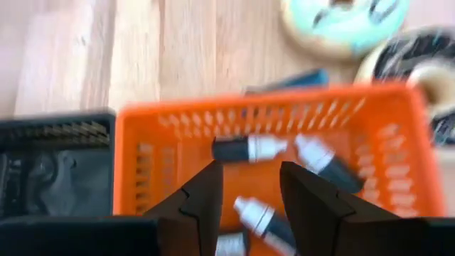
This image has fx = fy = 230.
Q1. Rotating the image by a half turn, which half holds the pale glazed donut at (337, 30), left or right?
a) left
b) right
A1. a

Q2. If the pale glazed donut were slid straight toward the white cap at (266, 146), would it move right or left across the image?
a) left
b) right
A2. a

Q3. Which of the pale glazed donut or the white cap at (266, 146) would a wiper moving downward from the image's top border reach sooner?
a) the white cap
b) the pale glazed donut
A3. b

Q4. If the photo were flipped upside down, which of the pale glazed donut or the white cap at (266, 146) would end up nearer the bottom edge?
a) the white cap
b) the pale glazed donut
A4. b

